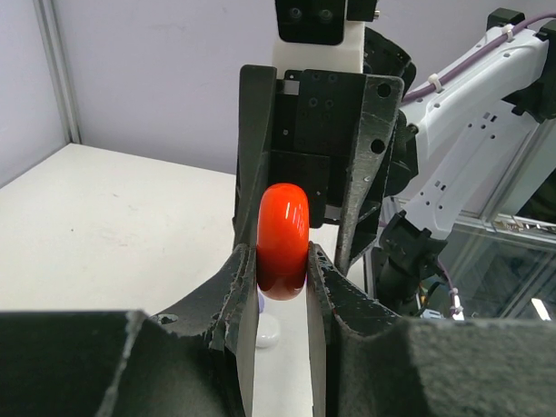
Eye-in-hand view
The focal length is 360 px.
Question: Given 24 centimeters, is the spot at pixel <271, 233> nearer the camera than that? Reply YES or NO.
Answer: YES.

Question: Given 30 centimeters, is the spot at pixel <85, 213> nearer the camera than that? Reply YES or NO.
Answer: NO.

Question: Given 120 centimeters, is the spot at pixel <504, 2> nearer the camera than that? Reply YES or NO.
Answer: YES.

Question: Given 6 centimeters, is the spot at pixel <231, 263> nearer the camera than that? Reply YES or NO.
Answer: NO.

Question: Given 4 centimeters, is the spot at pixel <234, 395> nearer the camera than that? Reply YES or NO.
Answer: NO.

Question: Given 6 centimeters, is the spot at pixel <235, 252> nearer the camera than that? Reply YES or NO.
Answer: NO.

